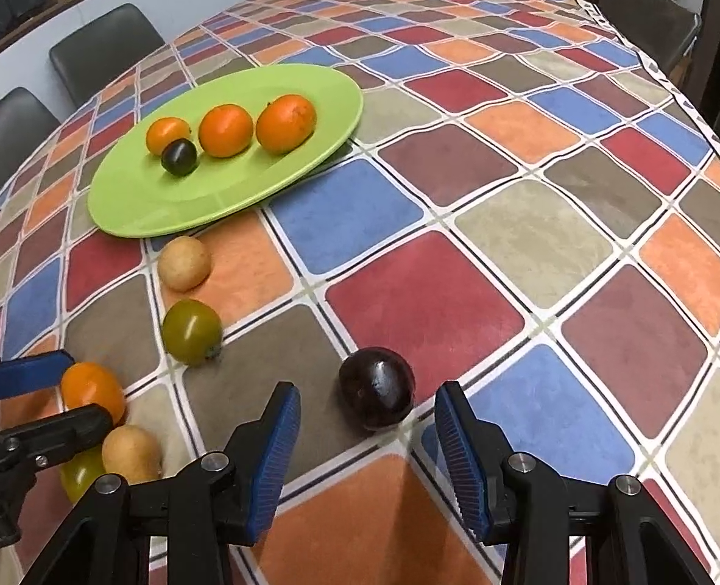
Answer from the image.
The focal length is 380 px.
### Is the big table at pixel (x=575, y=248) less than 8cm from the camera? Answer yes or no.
No

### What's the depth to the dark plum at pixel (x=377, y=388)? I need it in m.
0.120

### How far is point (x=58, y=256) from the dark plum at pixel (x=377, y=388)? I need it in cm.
26.4

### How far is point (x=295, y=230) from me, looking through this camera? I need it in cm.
19.4

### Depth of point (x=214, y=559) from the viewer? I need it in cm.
4.9

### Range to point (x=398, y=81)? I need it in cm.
28.9

